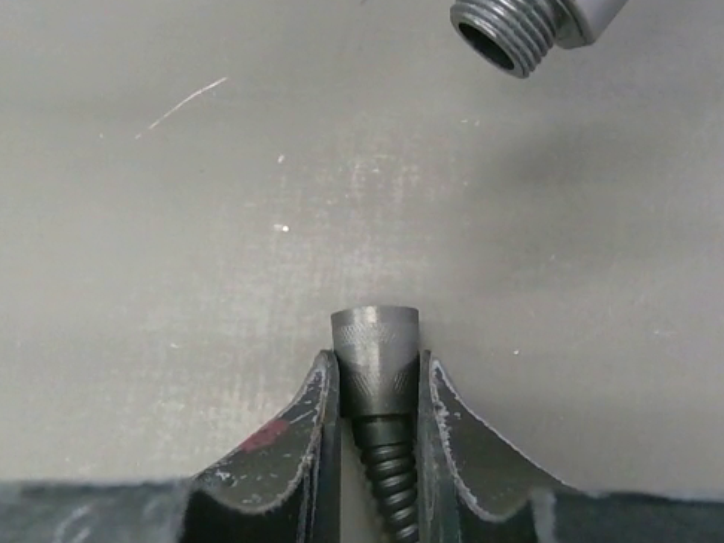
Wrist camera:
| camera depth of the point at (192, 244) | 16.6 cm |
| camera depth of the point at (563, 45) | 11.6 cm |
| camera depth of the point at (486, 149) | 17.0 cm |
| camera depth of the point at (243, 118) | 17.7 cm |
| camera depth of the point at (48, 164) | 17.6 cm |
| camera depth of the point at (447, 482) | 7.7 cm |
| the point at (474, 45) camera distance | 11.9 cm |
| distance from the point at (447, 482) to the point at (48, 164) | 15.4 cm |
